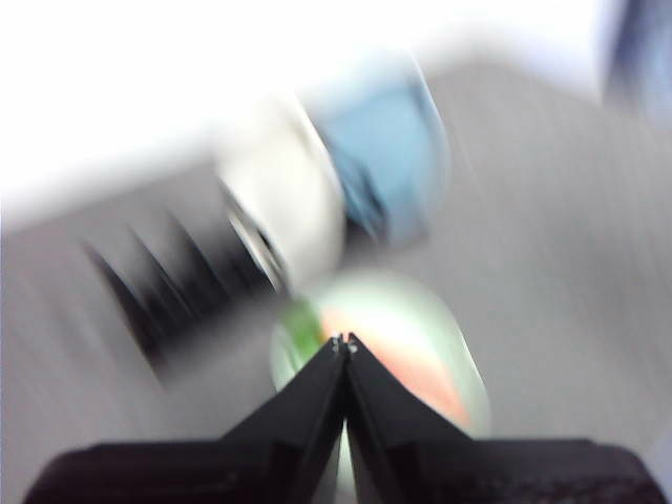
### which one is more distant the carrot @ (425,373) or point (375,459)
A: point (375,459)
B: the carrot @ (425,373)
B

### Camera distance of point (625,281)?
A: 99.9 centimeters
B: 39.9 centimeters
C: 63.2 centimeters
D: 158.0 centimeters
C

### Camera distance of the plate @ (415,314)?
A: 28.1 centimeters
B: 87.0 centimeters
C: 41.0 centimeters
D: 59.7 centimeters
D

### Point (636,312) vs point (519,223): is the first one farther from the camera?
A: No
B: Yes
A

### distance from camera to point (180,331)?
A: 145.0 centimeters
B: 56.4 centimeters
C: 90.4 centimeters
B

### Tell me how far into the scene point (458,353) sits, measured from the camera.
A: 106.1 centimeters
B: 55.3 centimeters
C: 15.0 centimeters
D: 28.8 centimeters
B

